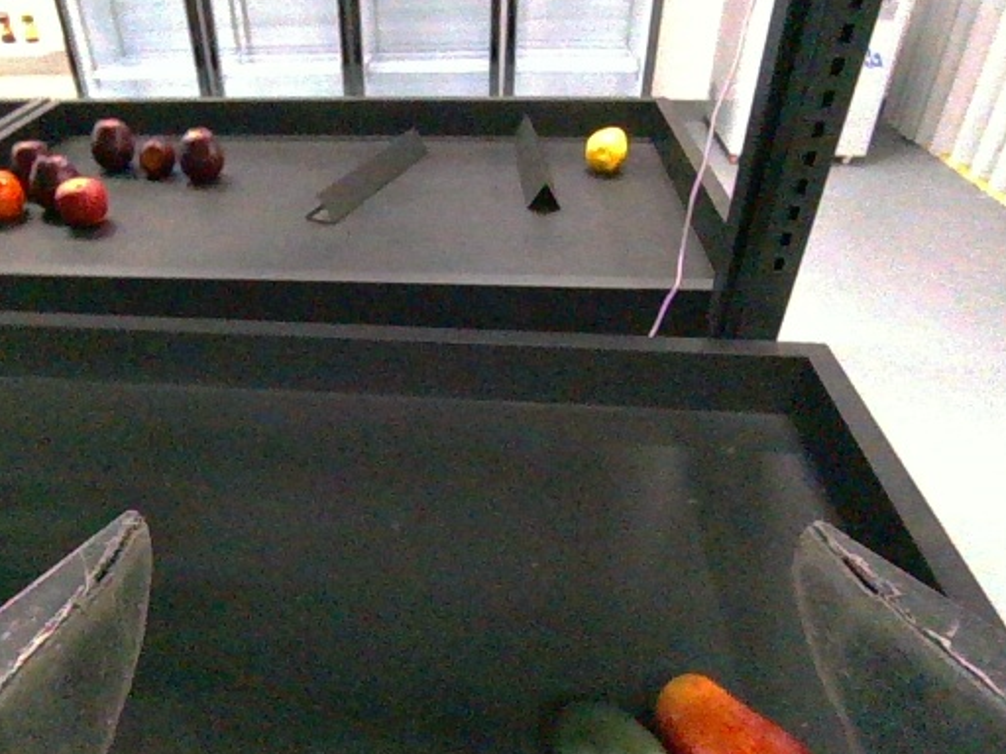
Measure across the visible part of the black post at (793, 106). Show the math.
True size ≈ 7.6 cm
Edges: (756, 95), (842, 122)
Apparent size = √((842 − 756)² + (122 − 95)²) = 90 px
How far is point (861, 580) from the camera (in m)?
0.087
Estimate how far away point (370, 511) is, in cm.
68.5
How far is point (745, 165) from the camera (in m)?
0.736
